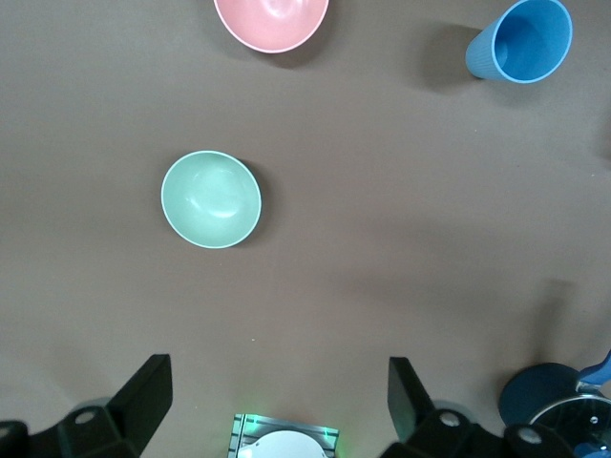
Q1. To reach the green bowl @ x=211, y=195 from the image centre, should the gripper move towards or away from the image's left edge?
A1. Towards

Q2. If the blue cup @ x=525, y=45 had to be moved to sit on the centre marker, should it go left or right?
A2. Left

